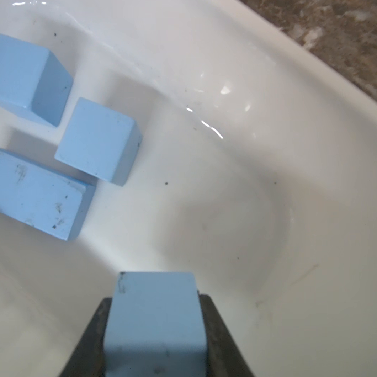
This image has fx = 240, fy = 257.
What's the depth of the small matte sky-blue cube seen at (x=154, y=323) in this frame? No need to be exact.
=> 3 in
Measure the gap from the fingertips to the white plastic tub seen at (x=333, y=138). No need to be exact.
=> 3 in
